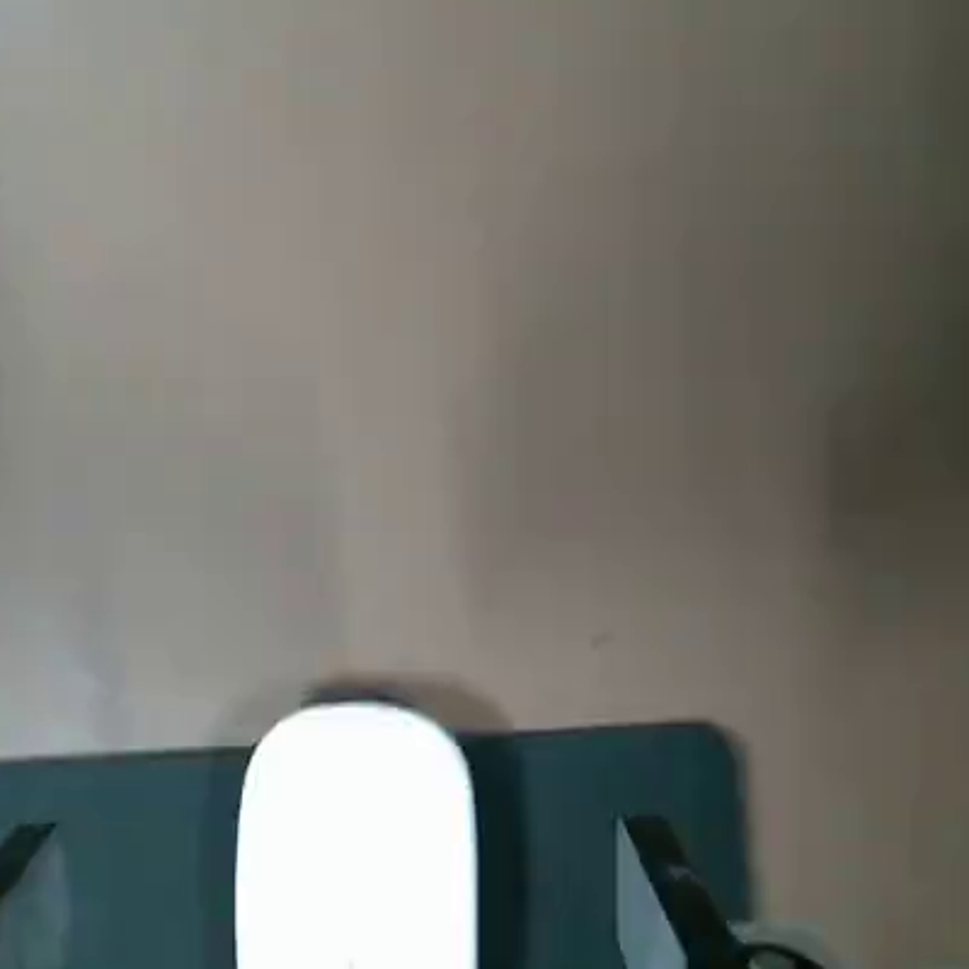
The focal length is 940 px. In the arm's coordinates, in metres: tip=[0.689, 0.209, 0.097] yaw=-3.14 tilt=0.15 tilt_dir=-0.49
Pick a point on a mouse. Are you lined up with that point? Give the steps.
Mouse: pixel (357, 873)
Spot straight below the gripper: (415, 691)
Error right in the picture: about -0.012 m
Error up in the picture: about -0.039 m
Picture right, in the arm's axes = (cos(yaw), sin(yaw)) = (cos(-3.14), sin(-3.14)) = (-1.000, -0.002)
Picture up, in the arm's axes = (-sin(yaw), cos(yaw)) = (0.002, -1.000)
Move = error right * picture right + error up * picture up = -0.012 * (-1.000, -0.002) + (-0.039) * (0.002, -1.000) = (0.012, 0.039) m
Goal = tip + move = (0.689, 0.209) + (0.012, 0.039) = (0.701, 0.248) m
Length of the move = sqrt(0.012^2 + 0.039^2) = 0.041 m
Lined up (within 0.02 m)? 0.041 >= 0.02, so no
